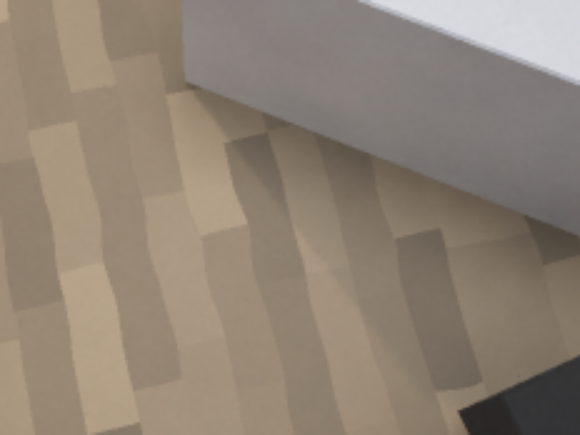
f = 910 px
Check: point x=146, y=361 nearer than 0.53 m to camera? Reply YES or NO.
YES.
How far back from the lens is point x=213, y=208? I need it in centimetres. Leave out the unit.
30.4
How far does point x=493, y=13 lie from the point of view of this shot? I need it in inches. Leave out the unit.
9.3
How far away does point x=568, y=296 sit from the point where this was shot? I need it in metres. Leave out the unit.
0.306
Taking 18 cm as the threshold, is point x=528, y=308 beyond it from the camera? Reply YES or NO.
YES.
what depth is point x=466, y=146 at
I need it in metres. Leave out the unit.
0.284
